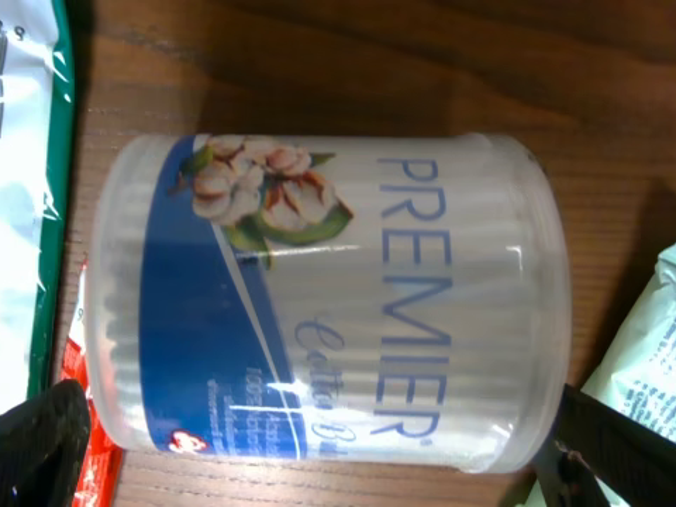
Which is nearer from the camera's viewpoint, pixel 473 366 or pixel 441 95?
pixel 473 366

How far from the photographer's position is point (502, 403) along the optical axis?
77 millimetres

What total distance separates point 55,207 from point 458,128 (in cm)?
12.6

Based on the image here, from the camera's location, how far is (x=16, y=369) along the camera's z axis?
0.469 feet

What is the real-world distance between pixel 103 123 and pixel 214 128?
0.034 m

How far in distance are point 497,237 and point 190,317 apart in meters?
0.051

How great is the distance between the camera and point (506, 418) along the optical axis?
3.08 inches

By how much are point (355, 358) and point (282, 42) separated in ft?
0.326

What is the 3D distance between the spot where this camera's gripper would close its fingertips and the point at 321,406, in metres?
0.022

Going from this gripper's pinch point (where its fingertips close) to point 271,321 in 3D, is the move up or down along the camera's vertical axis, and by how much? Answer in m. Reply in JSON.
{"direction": "up", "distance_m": 0.024}

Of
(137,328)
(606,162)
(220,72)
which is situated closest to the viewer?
(137,328)

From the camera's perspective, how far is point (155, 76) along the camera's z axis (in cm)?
13.0

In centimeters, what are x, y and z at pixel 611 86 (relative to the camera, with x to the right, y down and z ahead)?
(8.3, -5.1, 14.6)

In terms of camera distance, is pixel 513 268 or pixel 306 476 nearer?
pixel 513 268

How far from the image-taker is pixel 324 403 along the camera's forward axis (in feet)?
0.247

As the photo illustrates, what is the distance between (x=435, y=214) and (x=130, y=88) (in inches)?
4.08

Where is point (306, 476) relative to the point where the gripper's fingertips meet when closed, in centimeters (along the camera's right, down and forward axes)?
(-0.4, 5.5, 8.7)

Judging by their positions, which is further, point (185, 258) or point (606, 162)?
point (606, 162)

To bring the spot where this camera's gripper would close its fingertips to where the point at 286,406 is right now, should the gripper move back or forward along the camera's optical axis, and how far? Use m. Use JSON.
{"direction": "back", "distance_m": 0.019}

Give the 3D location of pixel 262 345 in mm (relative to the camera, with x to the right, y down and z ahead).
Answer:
(-12, 15, 72)

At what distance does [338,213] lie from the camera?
7.6cm

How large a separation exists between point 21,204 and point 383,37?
118 mm

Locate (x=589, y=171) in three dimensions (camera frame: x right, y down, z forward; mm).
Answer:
(81, -27, 154)

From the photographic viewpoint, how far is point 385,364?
0.074 m

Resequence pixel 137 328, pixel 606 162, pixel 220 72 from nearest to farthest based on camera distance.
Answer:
pixel 137 328, pixel 220 72, pixel 606 162

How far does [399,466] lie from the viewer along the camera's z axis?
185mm

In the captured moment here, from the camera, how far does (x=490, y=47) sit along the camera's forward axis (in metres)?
0.139
